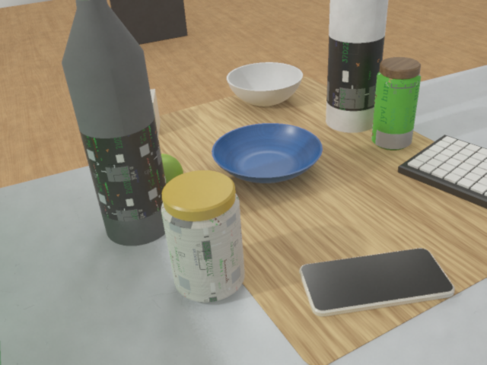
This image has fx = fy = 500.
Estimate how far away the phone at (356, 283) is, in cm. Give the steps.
Real size ~ 15.6 cm
Endpoints: (305, 291), (443, 270)
Apparent size = sqrt((443 - 305)**2 + (291 - 270)**2) = 140 px
Distance from the camera = focal length * real size / apparent size = 500 * 15.6 / 140 = 55.7 cm
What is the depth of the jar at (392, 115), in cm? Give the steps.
Real size ~ 14.2 cm
Endpoints: (388, 150), (401, 57)
Apparent size = sqrt((401 - 388)**2 + (150 - 57)**2) = 94 px
Distance from the camera = focal length * real size / apparent size = 500 * 14.2 / 94 = 75.5 cm
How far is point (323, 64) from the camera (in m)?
2.834
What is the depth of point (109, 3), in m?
4.372
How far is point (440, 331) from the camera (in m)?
0.498
